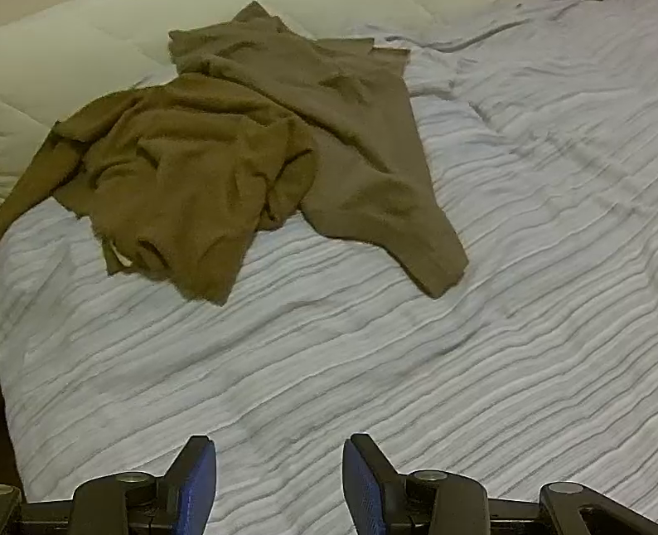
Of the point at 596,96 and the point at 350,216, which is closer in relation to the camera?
the point at 350,216

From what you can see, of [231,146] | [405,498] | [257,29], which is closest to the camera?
[405,498]

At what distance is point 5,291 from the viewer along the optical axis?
0.747 metres

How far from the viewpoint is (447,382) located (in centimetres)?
57.8

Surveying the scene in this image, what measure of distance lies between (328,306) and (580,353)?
10.44 inches

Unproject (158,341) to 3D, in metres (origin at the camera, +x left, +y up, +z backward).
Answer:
(0.174, -0.075, -0.618)

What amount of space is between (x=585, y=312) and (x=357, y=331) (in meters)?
0.246

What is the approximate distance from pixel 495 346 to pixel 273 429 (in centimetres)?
23.4

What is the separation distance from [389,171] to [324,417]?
11.96 inches

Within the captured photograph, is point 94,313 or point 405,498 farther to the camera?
point 94,313

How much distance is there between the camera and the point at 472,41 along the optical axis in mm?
1090

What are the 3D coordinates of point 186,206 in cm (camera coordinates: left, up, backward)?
(15.5, 6.7, -66.6)

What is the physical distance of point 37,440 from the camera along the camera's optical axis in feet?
1.857

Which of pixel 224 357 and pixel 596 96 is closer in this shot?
pixel 224 357

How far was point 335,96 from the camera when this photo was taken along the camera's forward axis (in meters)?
0.807

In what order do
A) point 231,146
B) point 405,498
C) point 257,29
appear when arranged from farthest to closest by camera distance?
point 257,29, point 231,146, point 405,498

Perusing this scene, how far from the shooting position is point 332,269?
0.670 meters

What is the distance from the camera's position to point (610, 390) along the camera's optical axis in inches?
21.62

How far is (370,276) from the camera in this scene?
0.670 metres

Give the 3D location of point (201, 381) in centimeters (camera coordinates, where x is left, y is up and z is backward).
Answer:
(12.4, -11.1, -59.4)

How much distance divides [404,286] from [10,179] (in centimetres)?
65.7

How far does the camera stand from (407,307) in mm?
647

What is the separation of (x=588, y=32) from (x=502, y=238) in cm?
68.2
